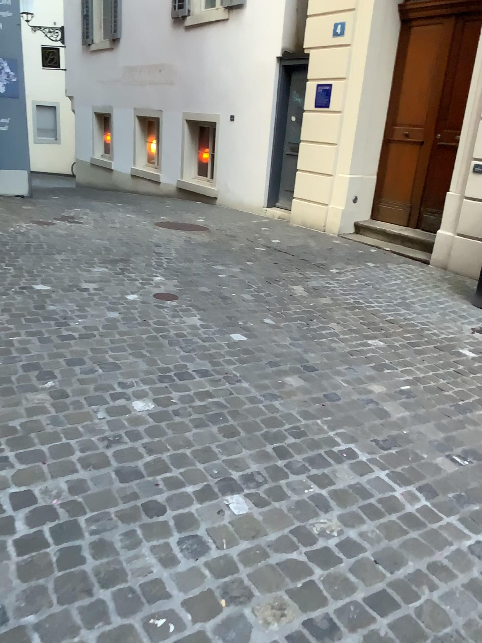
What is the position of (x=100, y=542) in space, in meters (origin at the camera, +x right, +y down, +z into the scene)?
(-0.41, 0.68, 1.59)

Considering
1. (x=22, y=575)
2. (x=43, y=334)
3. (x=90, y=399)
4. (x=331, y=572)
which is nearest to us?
(x=22, y=575)

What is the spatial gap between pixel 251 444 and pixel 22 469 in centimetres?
88

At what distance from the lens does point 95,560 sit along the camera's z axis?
152 centimetres

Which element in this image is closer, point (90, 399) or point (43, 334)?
point (90, 399)

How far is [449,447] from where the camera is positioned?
240cm

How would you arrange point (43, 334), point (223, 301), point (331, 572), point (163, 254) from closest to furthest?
point (331, 572) → point (43, 334) → point (223, 301) → point (163, 254)

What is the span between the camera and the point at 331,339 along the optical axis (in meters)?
3.49

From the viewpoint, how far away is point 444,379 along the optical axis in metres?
3.12

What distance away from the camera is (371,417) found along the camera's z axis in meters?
2.59

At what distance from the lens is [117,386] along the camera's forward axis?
97.9 inches

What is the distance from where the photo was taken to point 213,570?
1.55 meters

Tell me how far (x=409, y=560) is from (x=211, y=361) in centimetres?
149

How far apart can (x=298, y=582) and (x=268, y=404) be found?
106 cm

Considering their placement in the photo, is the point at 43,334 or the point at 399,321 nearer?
the point at 43,334

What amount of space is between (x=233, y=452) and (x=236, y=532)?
17.9 inches

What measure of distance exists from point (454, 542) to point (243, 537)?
0.73 meters

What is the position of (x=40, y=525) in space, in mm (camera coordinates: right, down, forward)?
(-605, 637, 1614)

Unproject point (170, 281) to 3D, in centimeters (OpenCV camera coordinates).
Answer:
(-54, -26, 414)

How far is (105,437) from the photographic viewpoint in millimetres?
2094

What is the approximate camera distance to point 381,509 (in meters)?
1.91

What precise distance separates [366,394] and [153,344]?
1200 mm

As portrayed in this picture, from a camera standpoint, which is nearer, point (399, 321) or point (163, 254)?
point (399, 321)
